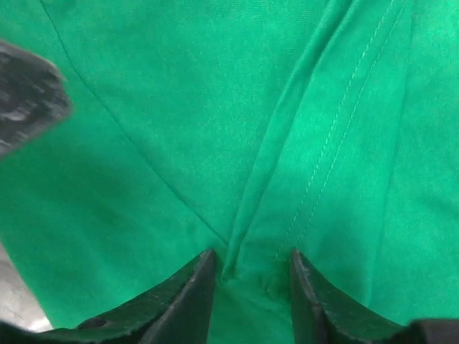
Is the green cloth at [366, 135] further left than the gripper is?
No.

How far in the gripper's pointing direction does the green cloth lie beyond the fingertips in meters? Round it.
About 0.04 meters.

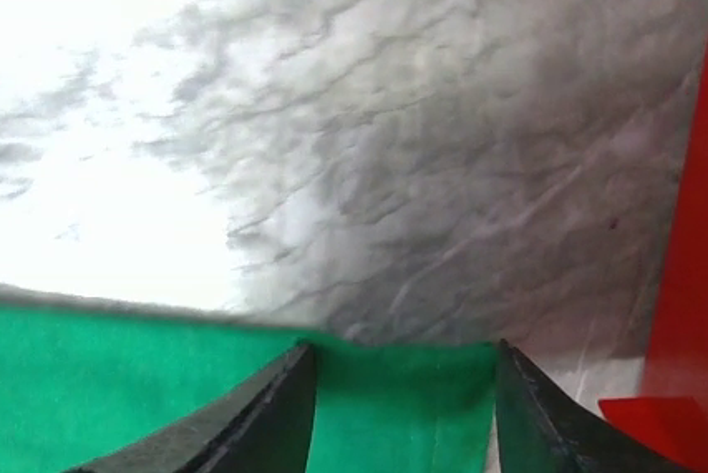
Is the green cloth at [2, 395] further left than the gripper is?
Yes.

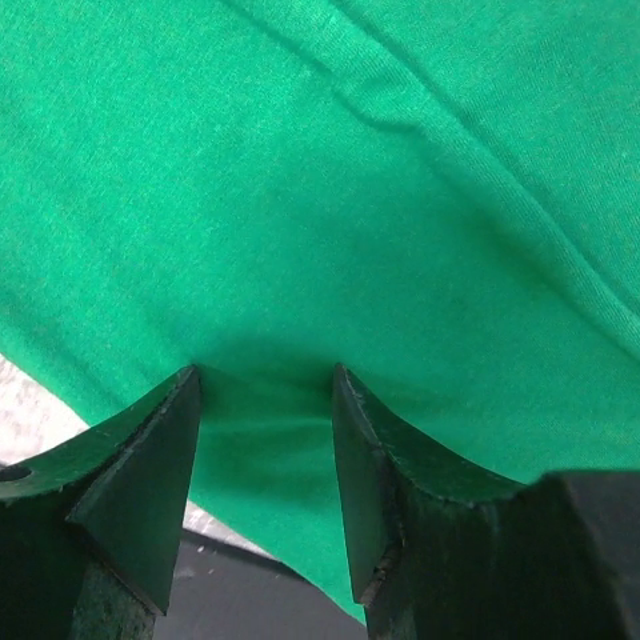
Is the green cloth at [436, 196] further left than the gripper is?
No.

